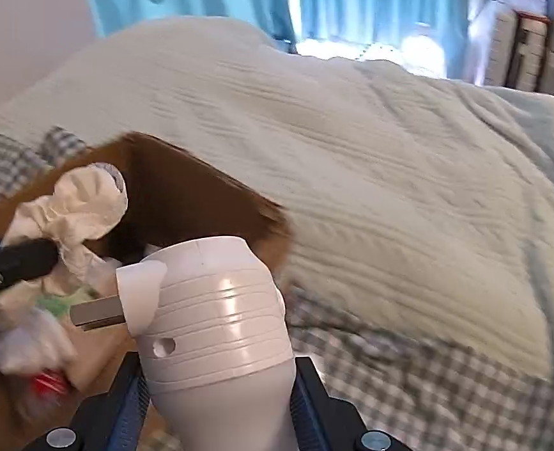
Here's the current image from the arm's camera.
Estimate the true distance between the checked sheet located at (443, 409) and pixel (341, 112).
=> Around 45.6 centimeters
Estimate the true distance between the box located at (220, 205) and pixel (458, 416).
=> Around 30.1 centimeters
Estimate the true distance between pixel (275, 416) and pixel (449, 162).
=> Around 53.0 centimeters
